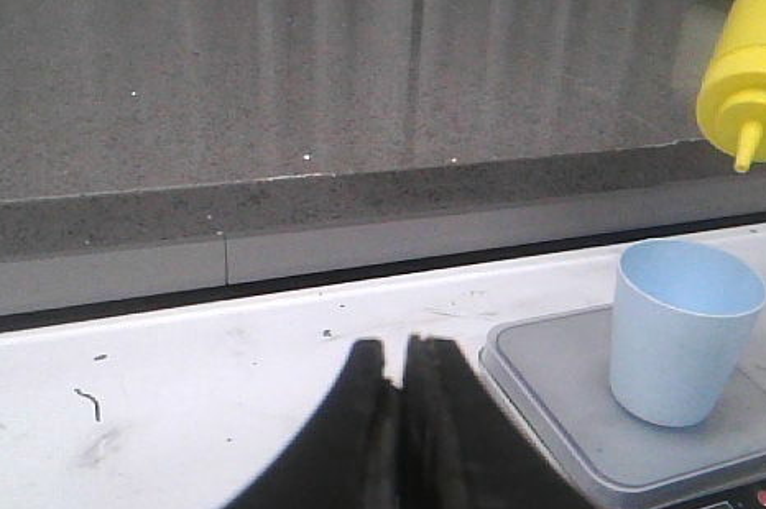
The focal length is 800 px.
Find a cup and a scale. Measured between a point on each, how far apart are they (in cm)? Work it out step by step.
Cup: at (673, 360), depth ≈ 41.1 cm
Scale: at (727, 495), depth ≈ 42.1 cm
Gap in the image plane ≈ 7.8 cm
Depth gap = 42.1 − 41.1 = 1.0 cm
Total distance = √(gap in the image plane² + depth gap²) = √(7.8² + 1.0²) = 7.9 cm
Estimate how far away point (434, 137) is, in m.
0.644
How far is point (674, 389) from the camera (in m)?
0.423
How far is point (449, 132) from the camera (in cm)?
65.8
